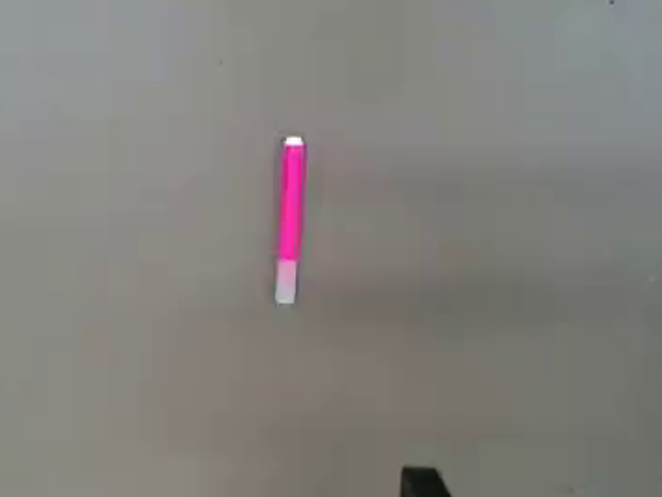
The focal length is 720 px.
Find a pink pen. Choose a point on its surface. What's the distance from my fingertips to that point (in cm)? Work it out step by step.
Where the fingertips would meet: pixel (191, 477), depth ≈ 15.6 cm
Pink pen: pixel (294, 147), depth ≈ 56.3 cm
Forward = object depth - fingertip depth = 56.3 - 15.6 = 40.7 cm
Right of the fingertips ≈ 5.9 cm
Down from the fingertips ≈ -12.4 cm
Distance = √(forward² + right² + down²) = √(40.7² + 5.9² + (-12.4)²) = 43.0 cm
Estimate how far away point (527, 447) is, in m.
0.620
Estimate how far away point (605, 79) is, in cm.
55.8
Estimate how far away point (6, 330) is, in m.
0.605
